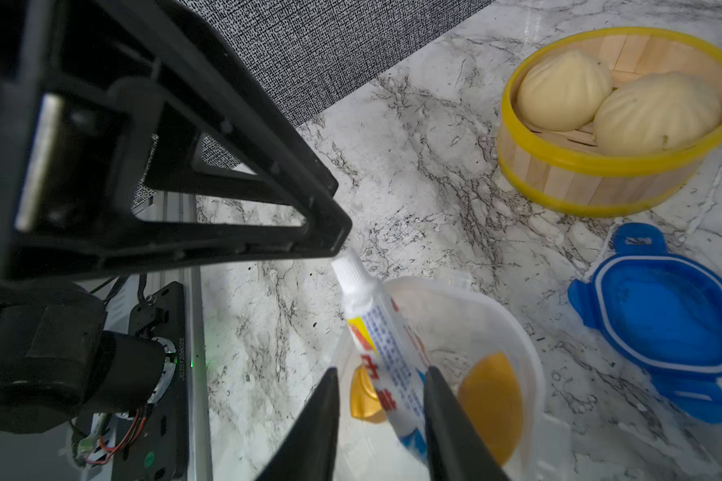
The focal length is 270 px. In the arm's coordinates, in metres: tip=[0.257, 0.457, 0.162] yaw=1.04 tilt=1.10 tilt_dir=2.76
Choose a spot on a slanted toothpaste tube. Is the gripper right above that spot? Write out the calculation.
Slanted toothpaste tube: at (372, 326)
Going straight down, the gripper lands at: (389, 387)
Offset right in the picture ≈ -0.003 m
Offset up in the picture ≈ 0.018 m
Picture right, in the arm's axes = (cos(yaw), sin(yaw)) = (cos(1.04), sin(1.04)) = (0.506, 0.862)
Picture up, in the arm's axes = (-sin(yaw), cos(yaw)) = (-0.862, 0.506)
Move = offset right · picture right + offset up · picture up = -0.003 · (0.506, 0.862) + 0.018 · (-0.862, 0.506) = (-0.017, 0.007) m
Target = tip + move = (0.257, 0.457) + (-0.017, 0.007) = (0.240, 0.464) m
Length of the move = √((-0.017)² + 0.007²) = 0.018 m
Lined up (within 0.02 m)? 0.018 < 0.02, so yes
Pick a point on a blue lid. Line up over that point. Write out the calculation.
Blue lid: at (662, 331)
Going straight down, the gripper lands at: (389, 387)
Offset right in the picture ≈ 0.163 m
Offset up in the picture ≈ 0.044 m
Picture right, in the arm's axes = (cos(yaw), sin(yaw)) = (cos(1.04), sin(1.04)) = (0.506, 0.862)
Picture up, in the arm's axes = (-sin(yaw), cos(yaw)) = (-0.862, 0.506)
Move = offset right · picture right + offset up · picture up = 0.163 · (0.506, 0.862) + 0.044 · (-0.862, 0.506) = (0.045, 0.163) m
Target = tip + move = (0.257, 0.457) + (0.045, 0.163) = (0.302, 0.620) m
Length of the move = √(0.045² + 0.163²) = 0.169 m
Already lined up (within 0.02 m)? 0.169 ≥ 0.02, so no
